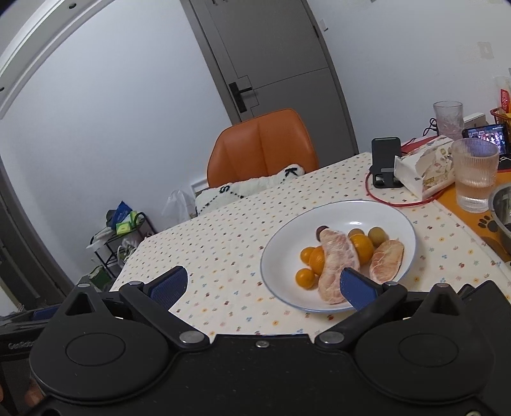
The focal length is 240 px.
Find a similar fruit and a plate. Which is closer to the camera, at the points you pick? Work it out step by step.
Similar fruit: at (306, 279), depth ≈ 28.2 cm
Plate: at (281, 262), depth ≈ 33.2 cm
Depths: 28.2 < 33.2
Closer: similar fruit
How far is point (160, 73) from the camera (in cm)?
146.2
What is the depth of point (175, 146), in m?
1.723
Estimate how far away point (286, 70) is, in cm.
153.2
